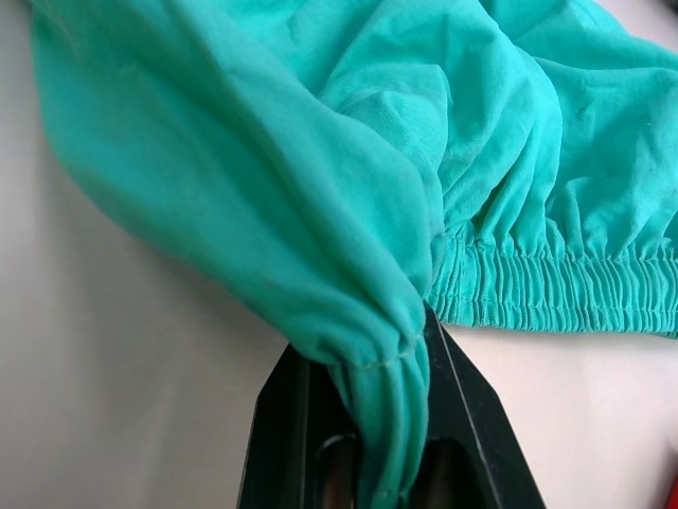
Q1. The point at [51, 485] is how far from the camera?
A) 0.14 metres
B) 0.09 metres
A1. B

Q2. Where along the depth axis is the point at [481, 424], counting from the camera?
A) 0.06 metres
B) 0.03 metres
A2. A

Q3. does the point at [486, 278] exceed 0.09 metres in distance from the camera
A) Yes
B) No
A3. A

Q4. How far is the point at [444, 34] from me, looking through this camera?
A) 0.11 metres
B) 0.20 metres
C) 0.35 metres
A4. A

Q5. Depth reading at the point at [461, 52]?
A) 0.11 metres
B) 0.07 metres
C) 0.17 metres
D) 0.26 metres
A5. A

